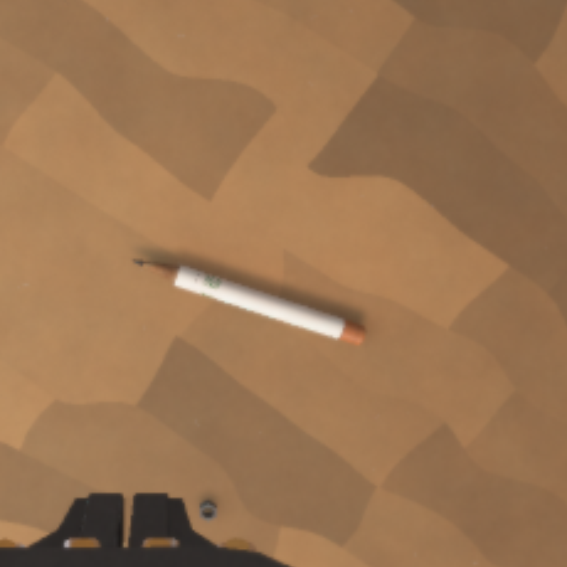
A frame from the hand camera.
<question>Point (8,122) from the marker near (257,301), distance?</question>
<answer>About 6.2 in</answer>
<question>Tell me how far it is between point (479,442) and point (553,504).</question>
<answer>About 2.4 in</answer>
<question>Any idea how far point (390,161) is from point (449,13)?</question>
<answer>About 3.1 in</answer>
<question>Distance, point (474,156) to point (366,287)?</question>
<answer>About 3.5 in</answer>
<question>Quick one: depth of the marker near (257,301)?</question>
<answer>About 15.7 in</answer>
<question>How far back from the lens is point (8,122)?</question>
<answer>About 14.5 in</answer>
